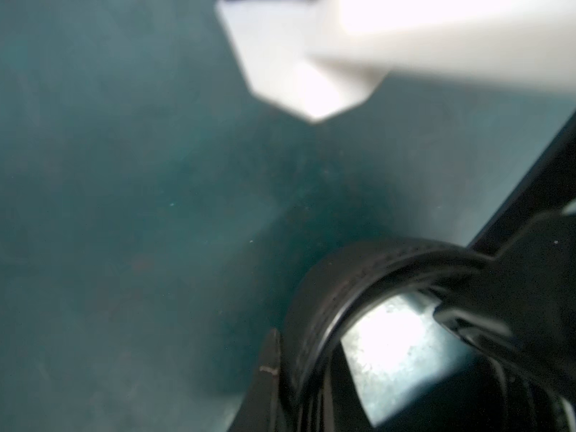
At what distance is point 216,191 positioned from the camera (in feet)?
0.365

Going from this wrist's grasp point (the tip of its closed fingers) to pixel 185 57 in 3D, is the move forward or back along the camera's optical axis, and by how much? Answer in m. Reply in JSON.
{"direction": "forward", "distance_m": 0.019}

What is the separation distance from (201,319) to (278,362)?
5.1 cm

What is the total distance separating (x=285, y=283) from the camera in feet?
0.359

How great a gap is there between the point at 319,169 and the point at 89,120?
0.358ft

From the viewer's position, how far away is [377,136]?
11.4 centimetres

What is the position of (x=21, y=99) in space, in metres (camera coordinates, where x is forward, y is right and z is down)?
(0.112, -0.124, -0.051)

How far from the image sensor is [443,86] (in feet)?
0.379

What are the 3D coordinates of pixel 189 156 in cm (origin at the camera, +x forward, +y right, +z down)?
(11.2, -4.5, -2.6)

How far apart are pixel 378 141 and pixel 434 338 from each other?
8.8cm

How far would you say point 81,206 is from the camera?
0.360ft

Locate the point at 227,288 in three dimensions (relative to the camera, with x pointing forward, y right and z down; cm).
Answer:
(10.9, -2.7, 3.0)

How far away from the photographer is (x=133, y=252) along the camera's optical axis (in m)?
0.109

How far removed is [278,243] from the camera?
4.35 inches

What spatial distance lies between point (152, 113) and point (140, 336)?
9.4cm

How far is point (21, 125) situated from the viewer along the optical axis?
0.365 ft

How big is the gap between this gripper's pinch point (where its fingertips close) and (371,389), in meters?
0.043

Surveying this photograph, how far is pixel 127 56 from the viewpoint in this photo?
0.375ft

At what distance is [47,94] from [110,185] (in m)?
0.051

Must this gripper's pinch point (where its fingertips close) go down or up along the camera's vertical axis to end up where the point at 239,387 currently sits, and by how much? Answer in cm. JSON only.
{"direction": "down", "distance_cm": 2.1}

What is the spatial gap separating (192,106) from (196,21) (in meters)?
0.040

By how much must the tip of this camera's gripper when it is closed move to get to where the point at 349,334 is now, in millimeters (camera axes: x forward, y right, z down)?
(10, 26, 0)
